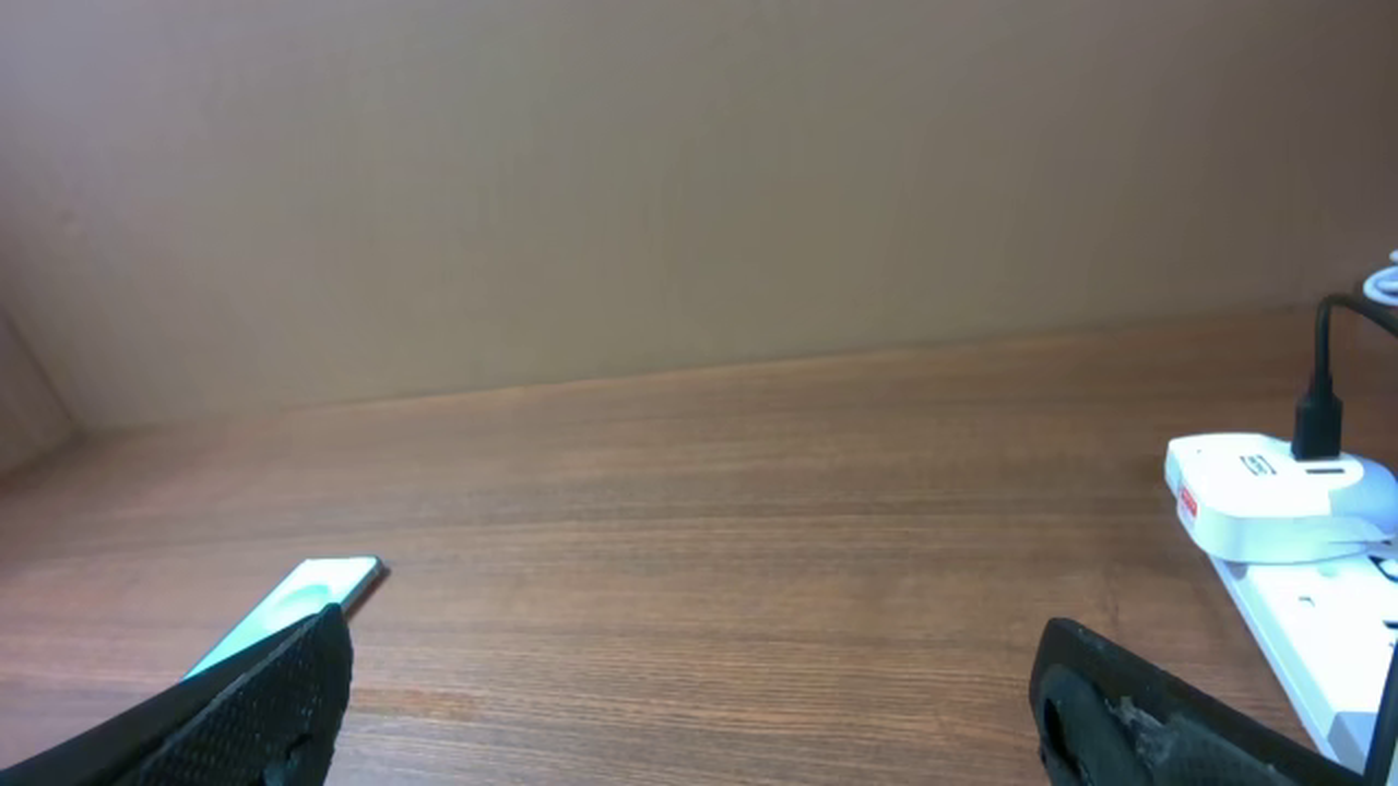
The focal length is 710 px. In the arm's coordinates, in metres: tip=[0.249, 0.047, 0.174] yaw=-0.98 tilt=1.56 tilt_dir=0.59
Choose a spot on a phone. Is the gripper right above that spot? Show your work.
Phone: pixel (322, 581)
Where the gripper would land: below the image
Gap right in the image ≈ -0.287 m
Gap up in the image ≈ 0.290 m
Image right, in the arm's axes = (cos(yaw), sin(yaw)) = (cos(-0.98), sin(-0.98)) = (0.557, -0.830)
Image up, in the arm's axes = (-sin(yaw), cos(yaw)) = (0.830, 0.557)
Move = gap right × image right + gap up × image up = -0.287 × (0.557, -0.830) + 0.290 × (0.830, 0.557) = (0.081, 0.400) m
Goal = tip + move = (0.249, 0.047) + (0.081, 0.400) = (0.330, 0.447) m
Distance to move = √(0.081² + 0.400²) = 0.408 m
Lined up (within 0.02 m)? 0.408 ≥ 0.02, so no
